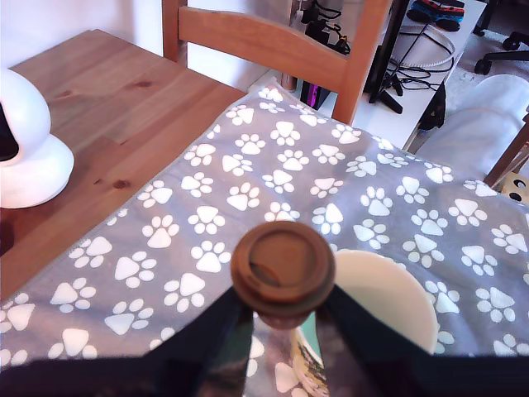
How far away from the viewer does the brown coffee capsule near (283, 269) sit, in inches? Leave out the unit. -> 4
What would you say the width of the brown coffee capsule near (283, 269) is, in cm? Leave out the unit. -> 3
